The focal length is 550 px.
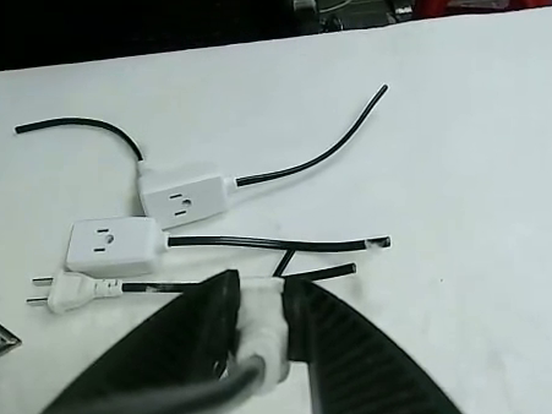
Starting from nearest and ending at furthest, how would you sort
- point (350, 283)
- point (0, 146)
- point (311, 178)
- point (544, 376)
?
1. point (544, 376)
2. point (350, 283)
3. point (311, 178)
4. point (0, 146)

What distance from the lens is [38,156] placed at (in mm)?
397

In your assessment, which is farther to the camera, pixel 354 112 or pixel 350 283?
pixel 354 112

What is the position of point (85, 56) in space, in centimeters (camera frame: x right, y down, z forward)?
(-22.1, -17.4, 64.3)

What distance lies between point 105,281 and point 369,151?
0.607 feet

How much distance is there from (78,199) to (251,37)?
0.39 metres

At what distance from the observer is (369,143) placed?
0.37 m

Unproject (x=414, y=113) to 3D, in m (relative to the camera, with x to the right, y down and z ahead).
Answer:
(0.096, -0.065, 0.388)

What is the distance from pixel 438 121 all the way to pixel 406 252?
114 millimetres

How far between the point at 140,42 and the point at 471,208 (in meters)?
0.45

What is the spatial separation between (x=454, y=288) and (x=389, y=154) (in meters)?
0.10

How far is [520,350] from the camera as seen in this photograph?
27.0 cm

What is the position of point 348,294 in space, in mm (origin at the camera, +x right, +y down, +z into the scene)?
(39, 47, 299)

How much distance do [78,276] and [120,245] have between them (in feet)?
0.09

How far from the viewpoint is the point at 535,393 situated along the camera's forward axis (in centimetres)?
25.7

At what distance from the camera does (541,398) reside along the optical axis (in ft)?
0.84

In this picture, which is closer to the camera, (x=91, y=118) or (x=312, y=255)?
(x=312, y=255)

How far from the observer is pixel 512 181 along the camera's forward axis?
341 millimetres

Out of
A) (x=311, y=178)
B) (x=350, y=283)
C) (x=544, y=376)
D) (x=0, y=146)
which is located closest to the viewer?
(x=544, y=376)

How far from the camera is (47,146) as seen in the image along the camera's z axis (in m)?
0.40

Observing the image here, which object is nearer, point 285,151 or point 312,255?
point 312,255

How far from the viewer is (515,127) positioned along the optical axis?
1.215 feet

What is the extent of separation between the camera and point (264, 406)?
0.26 metres
